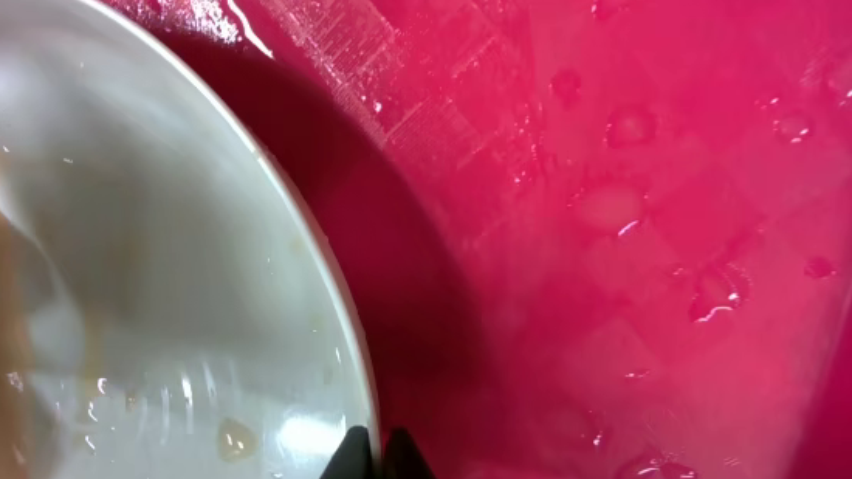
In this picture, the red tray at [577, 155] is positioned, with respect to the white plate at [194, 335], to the right.
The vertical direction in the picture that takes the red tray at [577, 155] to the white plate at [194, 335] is down.
